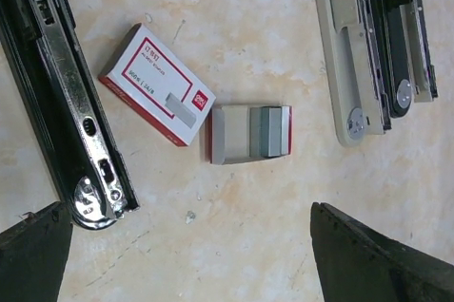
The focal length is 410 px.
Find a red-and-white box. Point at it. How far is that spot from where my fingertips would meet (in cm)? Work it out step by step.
Where the fingertips would meet: pixel (190, 214), depth ≈ 14.9 cm
Red-and-white box: pixel (143, 74), depth ≈ 23.1 cm
Ahead = object depth - fingertip depth = 23.1 - 14.9 = 8.2 cm
Right of the fingertips ≈ -2.7 cm
Down from the fingertips ≈ -6.8 cm
Total distance = sqrt(ahead^2 + right^2 + down^2) = sqrt(8.2^2 + (-2.7)^2 + (-6.8)^2) = 11.0 cm
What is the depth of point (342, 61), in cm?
34.0
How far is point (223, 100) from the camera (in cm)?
28.4
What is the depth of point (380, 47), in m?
0.381
